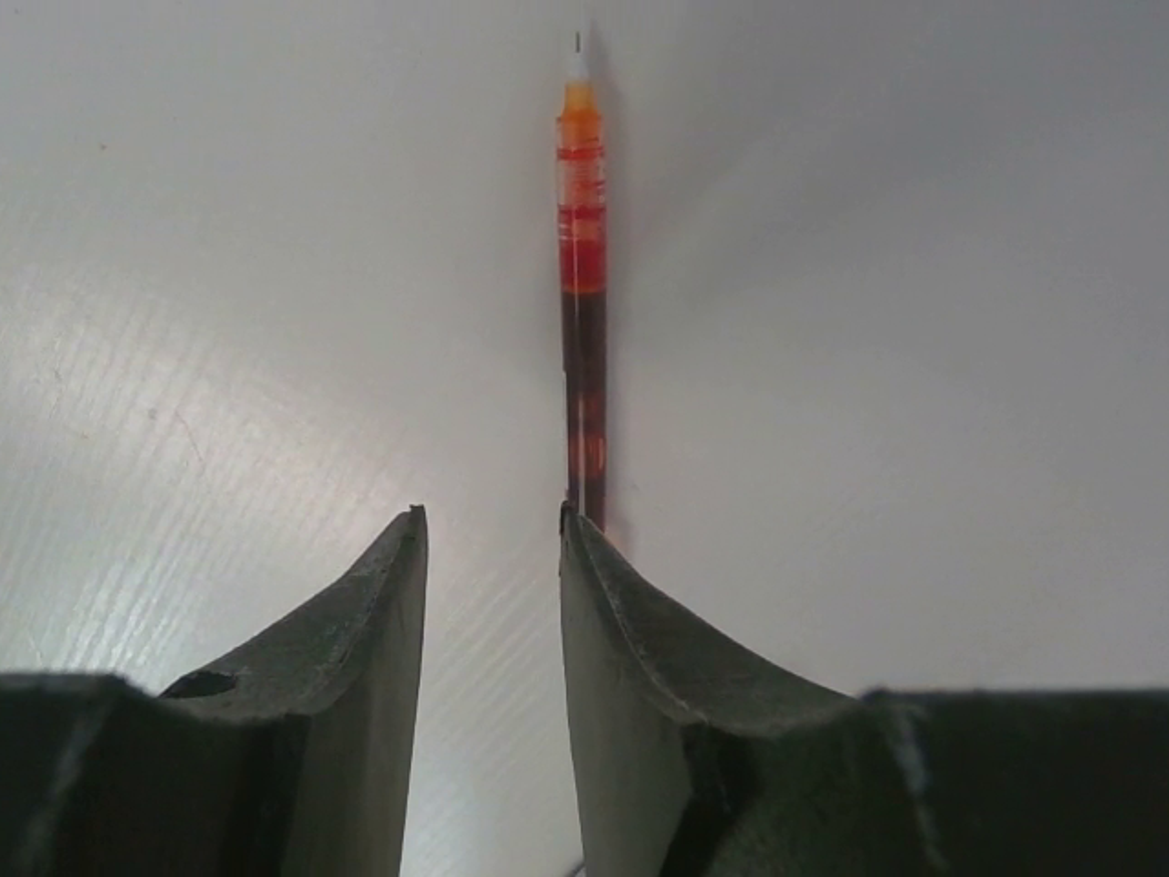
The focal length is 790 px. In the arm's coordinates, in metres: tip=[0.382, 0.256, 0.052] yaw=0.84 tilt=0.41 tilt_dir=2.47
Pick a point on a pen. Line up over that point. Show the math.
Pen: pixel (578, 126)
Going straight down, the gripper lands at: (498, 425)
Error right in the image ≈ 0.015 m
Error up in the image ≈ 0.067 m
Image right, in the arm's axes = (cos(yaw), sin(yaw)) = (cos(0.84), sin(0.84)) = (0.667, 0.745)
Image up, in the arm's axes = (-sin(yaw), cos(yaw)) = (-0.745, 0.667)
Move = error right * image right + error up * image up = 0.015 * (0.667, 0.745) + 0.067 * (-0.745, 0.667) = (-0.040, 0.056) m
New position = tip + move = (0.382, 0.256) + (-0.040, 0.056) = (0.342, 0.312) m
Length of the move = sqrt((-0.040)^2 + 0.056^2) = 0.069 m
Lined up already (within 0.02 m)? 0.069 >= 0.02, so no
